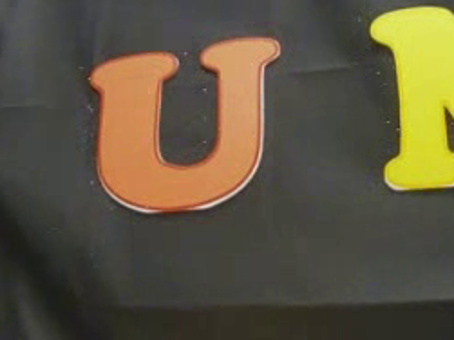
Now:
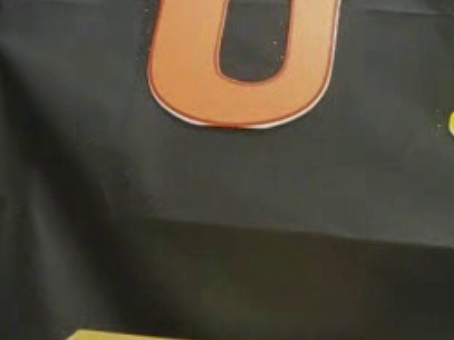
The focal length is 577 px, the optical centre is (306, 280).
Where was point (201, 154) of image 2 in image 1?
[156, 241]
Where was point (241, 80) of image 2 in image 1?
[181, 163]
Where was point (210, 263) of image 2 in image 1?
out of view
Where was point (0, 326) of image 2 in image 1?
out of view
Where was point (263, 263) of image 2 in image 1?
[226, 335]
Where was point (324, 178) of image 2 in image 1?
[271, 246]
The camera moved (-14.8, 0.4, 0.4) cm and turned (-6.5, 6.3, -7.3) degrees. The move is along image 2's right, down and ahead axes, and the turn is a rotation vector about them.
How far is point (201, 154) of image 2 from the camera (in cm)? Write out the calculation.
In image 1: (156, 241)
Lens distortion: too large to triangulate
Estimated depth ≈ 78.2 cm
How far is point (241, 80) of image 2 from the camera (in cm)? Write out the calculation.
In image 1: (181, 163)
Lens distortion: too large to triangulate
Estimated depth ≈ 76.9 cm
